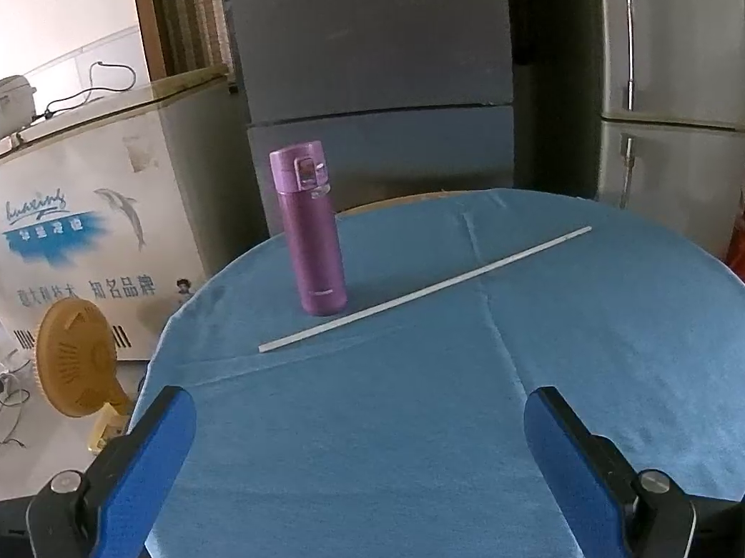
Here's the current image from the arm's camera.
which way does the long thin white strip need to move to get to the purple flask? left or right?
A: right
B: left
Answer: B
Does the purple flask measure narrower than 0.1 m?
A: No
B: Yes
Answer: B
